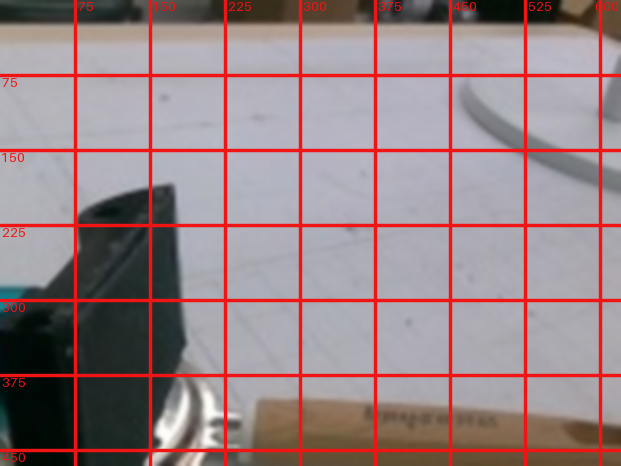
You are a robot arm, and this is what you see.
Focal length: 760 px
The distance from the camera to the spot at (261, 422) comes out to 22.2 cm.
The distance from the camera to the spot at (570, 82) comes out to 58.1 cm.
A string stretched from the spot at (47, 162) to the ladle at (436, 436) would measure 22.8 cm.
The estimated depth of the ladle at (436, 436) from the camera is 22.2 cm.
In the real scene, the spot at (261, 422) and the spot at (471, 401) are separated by 8.4 cm, point to point.
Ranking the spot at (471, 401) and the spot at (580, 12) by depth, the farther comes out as the spot at (580, 12).
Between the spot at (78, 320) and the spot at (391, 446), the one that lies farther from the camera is the spot at (391, 446).
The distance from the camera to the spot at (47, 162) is 35.7 cm.
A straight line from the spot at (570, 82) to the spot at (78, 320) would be 57.1 cm long.
